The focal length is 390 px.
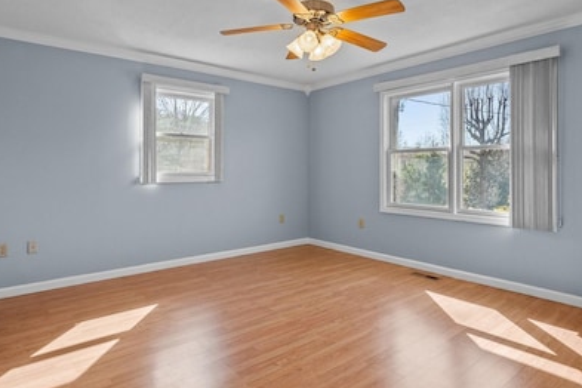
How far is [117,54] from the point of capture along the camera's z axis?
13.6ft

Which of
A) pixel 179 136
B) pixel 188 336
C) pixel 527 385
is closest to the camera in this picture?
pixel 527 385

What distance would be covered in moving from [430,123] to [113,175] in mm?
3586

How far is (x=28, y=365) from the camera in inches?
97.8

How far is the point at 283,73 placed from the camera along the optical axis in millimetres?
5067

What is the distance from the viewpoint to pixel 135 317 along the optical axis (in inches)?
126

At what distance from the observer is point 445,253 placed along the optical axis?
4.30 metres

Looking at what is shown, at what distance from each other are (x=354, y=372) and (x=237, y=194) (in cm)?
326

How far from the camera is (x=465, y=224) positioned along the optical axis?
4.10 metres

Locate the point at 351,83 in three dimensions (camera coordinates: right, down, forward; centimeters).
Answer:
(84, -154, 523)

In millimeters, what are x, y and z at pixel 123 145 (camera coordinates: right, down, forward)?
(-1822, -546, 4276)

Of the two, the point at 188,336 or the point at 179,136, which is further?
the point at 179,136

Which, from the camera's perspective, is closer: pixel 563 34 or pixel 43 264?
pixel 563 34

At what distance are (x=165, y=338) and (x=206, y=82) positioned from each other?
10.3 ft

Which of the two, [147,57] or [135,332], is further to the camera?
[147,57]

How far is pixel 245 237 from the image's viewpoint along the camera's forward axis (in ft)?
17.6

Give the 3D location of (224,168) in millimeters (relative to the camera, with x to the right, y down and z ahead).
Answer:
(-857, -360, 5075)

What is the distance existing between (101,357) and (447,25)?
3.70m

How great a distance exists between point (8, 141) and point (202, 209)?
6.86ft

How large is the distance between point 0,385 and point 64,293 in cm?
164

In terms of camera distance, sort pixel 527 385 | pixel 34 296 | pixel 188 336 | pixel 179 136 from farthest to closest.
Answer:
pixel 179 136
pixel 34 296
pixel 188 336
pixel 527 385

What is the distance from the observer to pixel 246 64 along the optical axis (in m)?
4.64

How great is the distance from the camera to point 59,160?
3.91 meters
